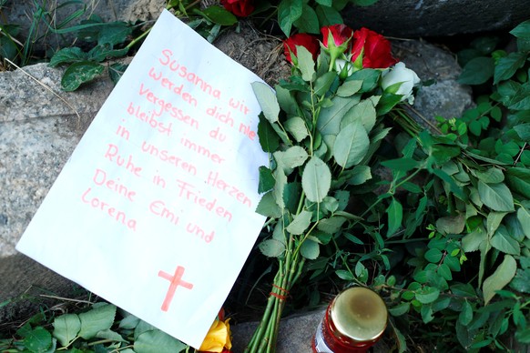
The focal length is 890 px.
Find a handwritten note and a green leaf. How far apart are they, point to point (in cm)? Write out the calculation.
Handwritten note: at (159, 186), depth ≈ 93.3 cm
Green leaf: at (499, 277), depth ≈ 91.6 cm
Offset across the image ≈ 36.4 cm
Depth offset = 93.3 - 91.6 = 1.7 cm
Straight-line distance = √(offset across the image² + depth offset²) = √(36.4² + 1.7²) = 36.4 cm
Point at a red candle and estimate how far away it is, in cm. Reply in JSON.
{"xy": [351, 322], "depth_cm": 84.0}
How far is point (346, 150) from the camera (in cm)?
90.8
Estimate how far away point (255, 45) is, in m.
1.022
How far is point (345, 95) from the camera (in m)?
0.933
